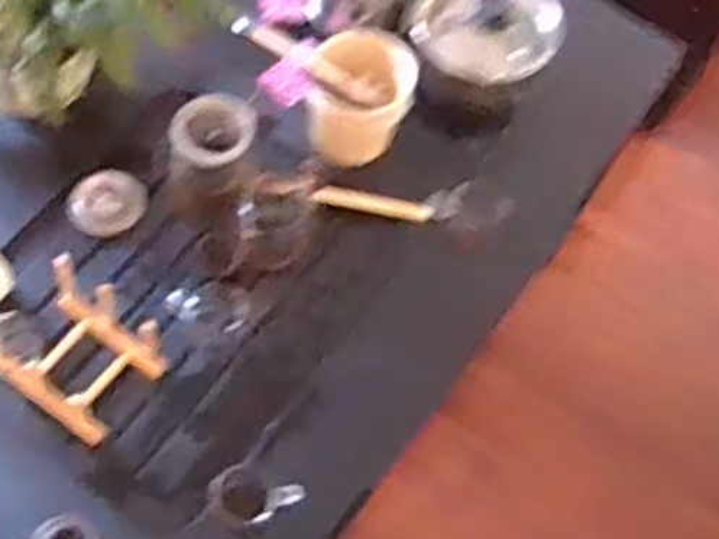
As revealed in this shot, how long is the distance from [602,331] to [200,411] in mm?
1328

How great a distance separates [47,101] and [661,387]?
4.816 feet

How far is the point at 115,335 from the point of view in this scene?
983 millimetres

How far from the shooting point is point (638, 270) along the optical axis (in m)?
2.117

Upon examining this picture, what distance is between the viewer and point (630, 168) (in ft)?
6.990

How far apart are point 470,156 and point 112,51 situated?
446 millimetres

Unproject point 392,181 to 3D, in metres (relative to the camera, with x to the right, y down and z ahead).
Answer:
(0.036, -0.102, 1.172)

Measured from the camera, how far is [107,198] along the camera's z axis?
107.6 centimetres

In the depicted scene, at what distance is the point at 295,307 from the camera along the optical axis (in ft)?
3.353

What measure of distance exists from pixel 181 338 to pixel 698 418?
1.362 meters

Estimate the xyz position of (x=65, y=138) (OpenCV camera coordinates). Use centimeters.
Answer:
(-35.5, -15.4, 112.5)

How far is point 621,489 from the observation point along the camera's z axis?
195.9 centimetres

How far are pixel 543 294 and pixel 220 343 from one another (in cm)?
127.2

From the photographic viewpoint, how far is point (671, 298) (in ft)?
6.847

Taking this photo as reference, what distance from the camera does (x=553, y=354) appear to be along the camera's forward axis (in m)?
2.123

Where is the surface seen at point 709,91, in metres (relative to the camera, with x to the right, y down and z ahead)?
(0.846, -0.420, 2.451)

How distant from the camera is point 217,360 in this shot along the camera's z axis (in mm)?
1003

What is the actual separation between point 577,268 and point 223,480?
4.584 feet
